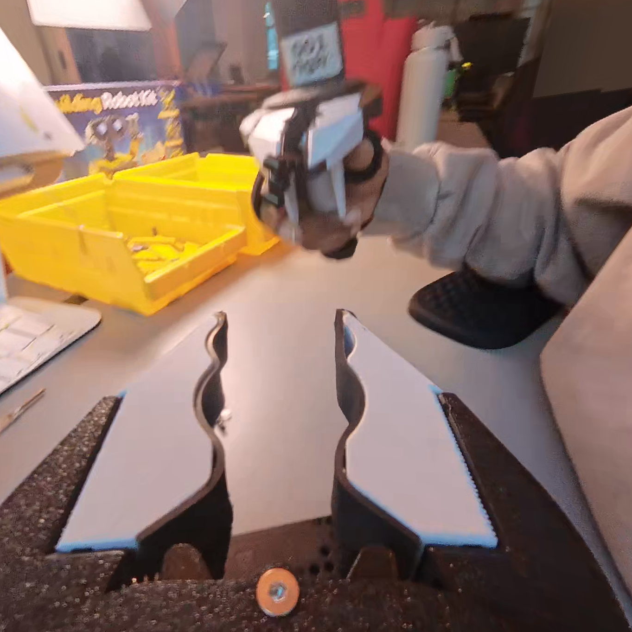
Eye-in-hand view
depth reading for point (275, 318) = 44.6 cm
nearest to cam (point (170, 268)|point (499, 108)) = point (170, 268)
less depth (point (155, 128) vs point (109, 451)) = point (109, 451)
camera-to-point (553, 237) distance = 41.4 cm
estimated depth of point (443, 3) = 556.1 cm
